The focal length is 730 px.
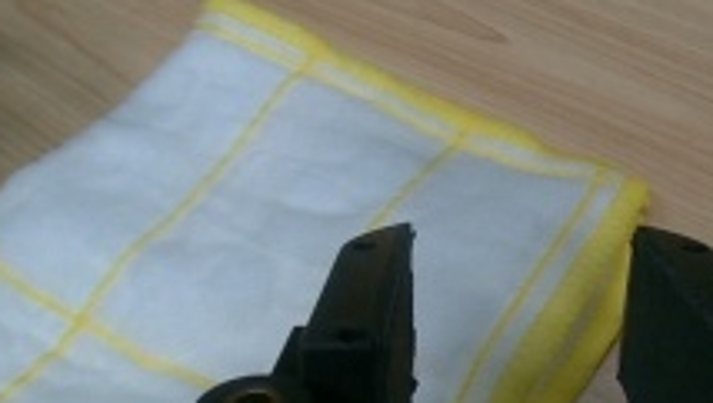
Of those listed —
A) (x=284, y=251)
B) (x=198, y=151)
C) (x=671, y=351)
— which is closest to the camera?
(x=671, y=351)

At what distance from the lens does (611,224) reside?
0.157 m

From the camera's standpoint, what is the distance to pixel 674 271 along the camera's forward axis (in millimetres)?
80

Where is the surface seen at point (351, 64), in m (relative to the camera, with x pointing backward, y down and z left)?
(-0.193, -0.035, 0.000)

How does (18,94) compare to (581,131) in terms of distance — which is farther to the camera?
(18,94)

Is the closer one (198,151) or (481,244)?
(481,244)

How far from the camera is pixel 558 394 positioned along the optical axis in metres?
0.140

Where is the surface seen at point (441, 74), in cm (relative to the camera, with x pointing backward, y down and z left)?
(-19.8, -3.4, -2.4)

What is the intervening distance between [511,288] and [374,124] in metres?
0.054

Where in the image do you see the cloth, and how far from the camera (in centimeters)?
[158, 258], 16.4 centimeters

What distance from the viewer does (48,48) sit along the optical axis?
230mm

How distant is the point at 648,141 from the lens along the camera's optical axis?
0.174 meters

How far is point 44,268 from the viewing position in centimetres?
16.9

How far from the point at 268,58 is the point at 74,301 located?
0.251ft

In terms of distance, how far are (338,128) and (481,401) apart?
75mm

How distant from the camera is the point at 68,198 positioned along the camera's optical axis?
0.179 meters

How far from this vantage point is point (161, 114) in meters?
0.192

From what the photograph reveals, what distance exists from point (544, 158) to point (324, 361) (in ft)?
0.385
